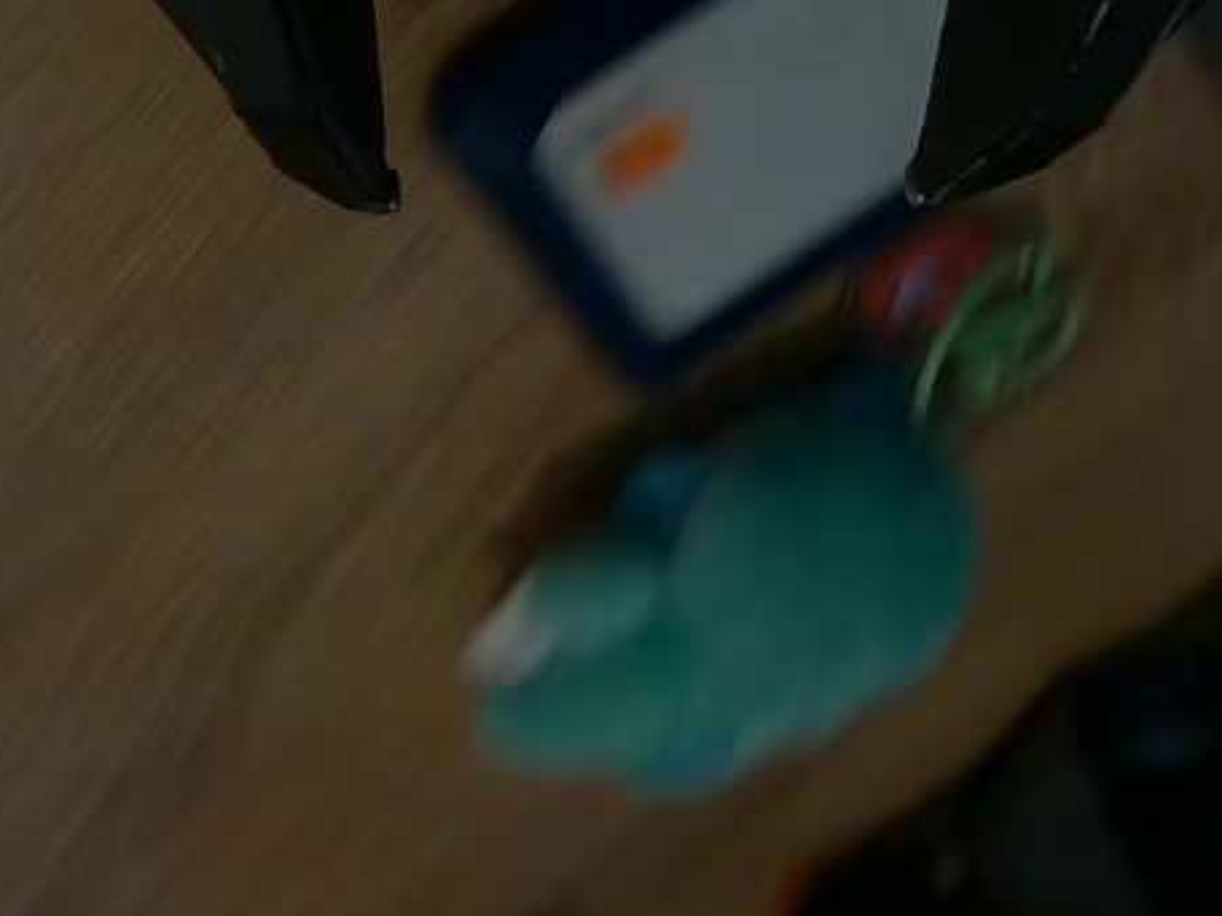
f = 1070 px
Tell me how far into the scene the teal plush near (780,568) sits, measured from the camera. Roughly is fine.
Approx. 20 centimeters
